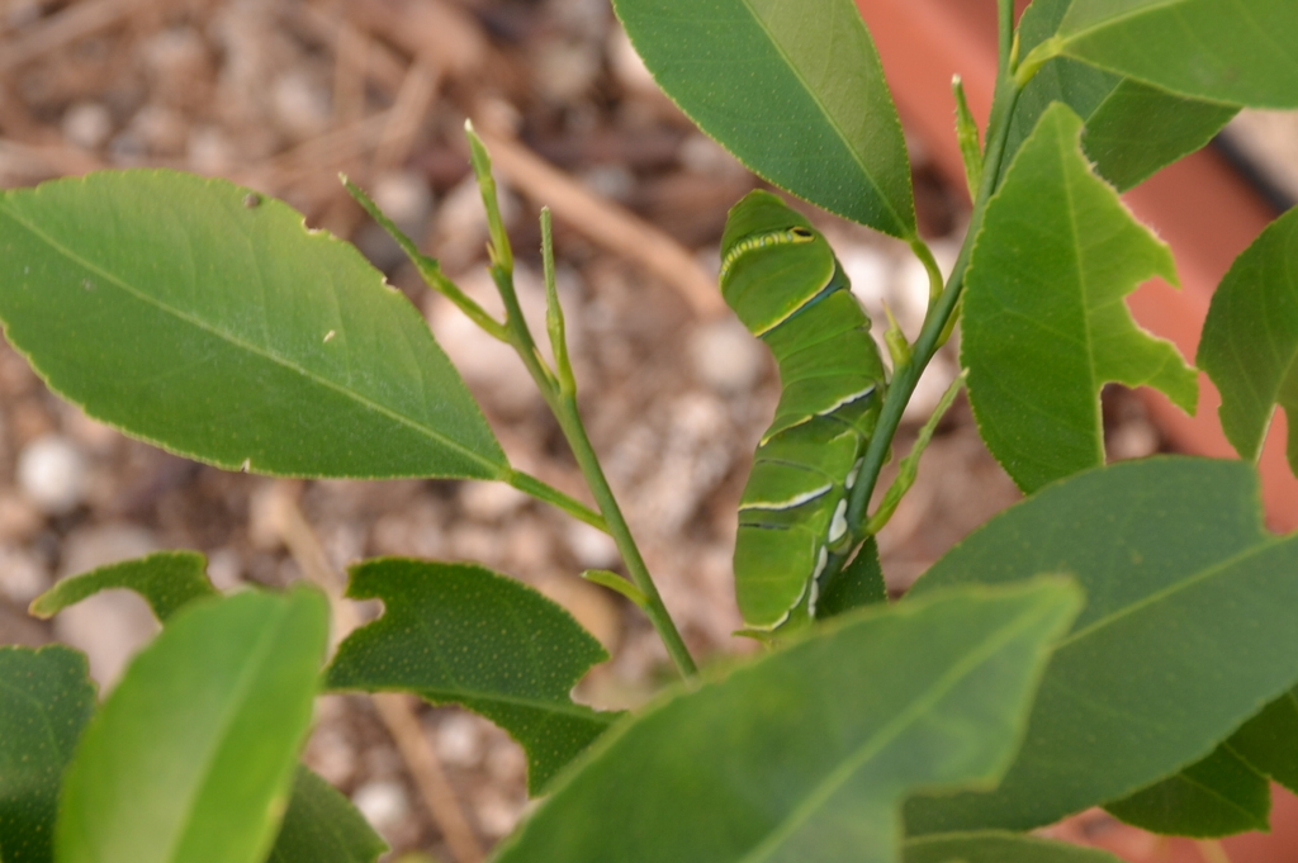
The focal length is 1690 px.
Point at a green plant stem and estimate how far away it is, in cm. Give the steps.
Pixel: (576, 431)
Edge pixels: (470, 136), (685, 677)
Size in pixels = √((685 − 470)² + (677 − 136)²) = 582 px
Real size ≈ 5.9 cm
Depth = focal length × real size / size in pixels = 1690 × 5.9 / 582 = 17.1 cm
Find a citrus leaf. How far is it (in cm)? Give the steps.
Pixel: (1060, 309)
Edge pixels: (1056, 477), (1064, 107)
Size in pixels = √((1064 − 1056)² + (477 − 107)²) = 370 px
Real size ≈ 3.5 cm
Depth = focal length × real size / size in pixels = 1690 × 3.5 / 370 = 16.0 cm
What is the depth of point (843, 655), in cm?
12.3
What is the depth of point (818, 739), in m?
0.124
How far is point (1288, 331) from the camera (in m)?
0.167
